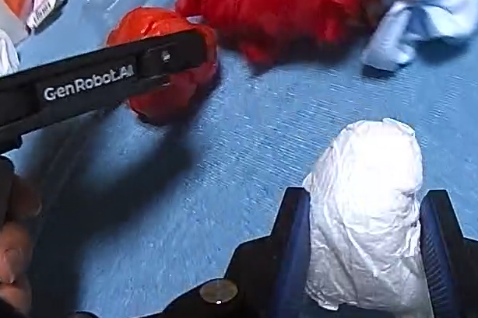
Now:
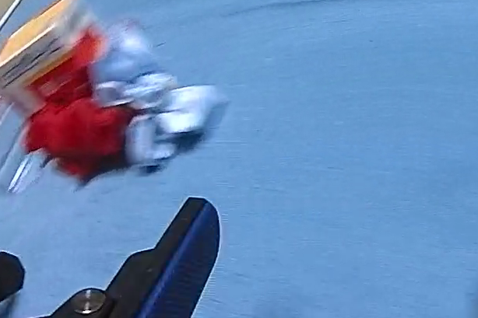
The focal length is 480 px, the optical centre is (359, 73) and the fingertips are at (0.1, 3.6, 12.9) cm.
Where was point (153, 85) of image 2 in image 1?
out of view
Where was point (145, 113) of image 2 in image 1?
[410, 1]
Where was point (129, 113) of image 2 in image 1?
out of view
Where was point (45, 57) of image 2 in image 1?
out of view
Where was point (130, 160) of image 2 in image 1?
[358, 56]
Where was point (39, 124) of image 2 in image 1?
out of view
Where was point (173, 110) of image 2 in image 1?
[442, 5]
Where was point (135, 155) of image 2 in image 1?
[378, 51]
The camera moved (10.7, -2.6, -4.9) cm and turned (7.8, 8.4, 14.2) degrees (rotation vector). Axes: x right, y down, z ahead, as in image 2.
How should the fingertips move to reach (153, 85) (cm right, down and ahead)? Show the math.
Match in image 1: out of view, so can't triangulate
Depth by eye ≈ 24.7 cm
Right of the camera ≈ -11.3 cm
Down from the camera ≈ 0.6 cm
From the fingertips = (right, down, depth) − fingertips = (-11.3, 0.6, 24.7) − (0.1, 3.6, 12.9) = (-11.4, -3.0, 11.8) cm
Would the fingertips close on that exact spot? no
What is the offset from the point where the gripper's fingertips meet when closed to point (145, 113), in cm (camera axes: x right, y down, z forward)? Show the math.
Match in image 1: (410, 1)
Lens distortion: too large to triangulate
Depth by eye ≈ 25.3 cm
Right of the camera ≈ -12.1 cm
Down from the camera ≈ 2.3 cm
From the fingertips = (right, down, depth) − fingertips = (-12.1, 2.3, 25.3) − (0.1, 3.6, 12.9) = (-12.2, -1.3, 12.4) cm
Would the fingertips close on that exact spot? no
